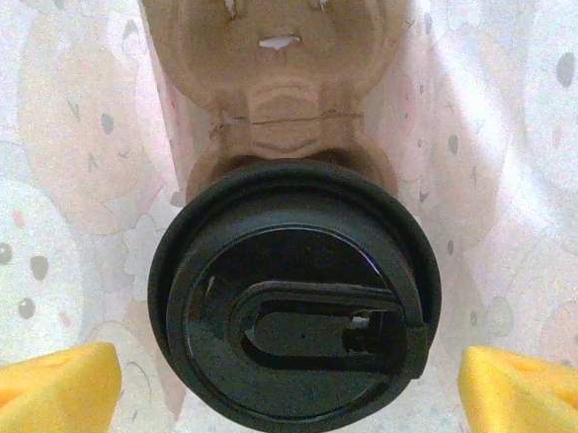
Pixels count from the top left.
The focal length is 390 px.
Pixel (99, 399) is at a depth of 3.4 in.
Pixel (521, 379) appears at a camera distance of 2.8 in.
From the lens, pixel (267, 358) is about 4.4 in away.
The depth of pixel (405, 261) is 4.2 in.
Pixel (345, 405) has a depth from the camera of 4.5 in.
